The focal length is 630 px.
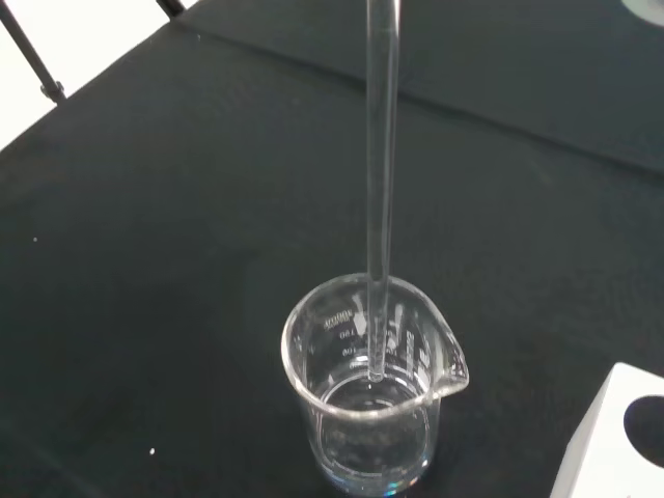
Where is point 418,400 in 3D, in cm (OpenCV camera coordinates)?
(3.1, 5.7, 23.8)

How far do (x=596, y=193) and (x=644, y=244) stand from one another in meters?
0.048

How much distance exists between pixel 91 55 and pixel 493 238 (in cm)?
93.9

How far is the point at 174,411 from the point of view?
34.9 centimetres

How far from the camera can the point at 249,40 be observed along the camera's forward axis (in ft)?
1.869

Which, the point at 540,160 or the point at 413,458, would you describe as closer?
the point at 413,458

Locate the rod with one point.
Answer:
(382, 186)

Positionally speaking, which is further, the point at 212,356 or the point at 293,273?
the point at 293,273

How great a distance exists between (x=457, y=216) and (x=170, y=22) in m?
0.352

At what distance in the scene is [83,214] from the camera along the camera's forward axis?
450mm

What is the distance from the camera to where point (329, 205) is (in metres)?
0.436

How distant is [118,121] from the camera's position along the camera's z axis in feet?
1.679

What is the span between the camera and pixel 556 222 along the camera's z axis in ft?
1.350

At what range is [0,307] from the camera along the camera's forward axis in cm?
40.4

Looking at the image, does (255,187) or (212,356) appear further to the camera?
(255,187)

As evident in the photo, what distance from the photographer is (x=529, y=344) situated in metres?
0.358

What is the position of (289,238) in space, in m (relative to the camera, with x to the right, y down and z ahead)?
(-0.030, -0.008, 0.421)

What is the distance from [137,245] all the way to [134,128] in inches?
4.91

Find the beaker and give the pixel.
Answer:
(374, 384)
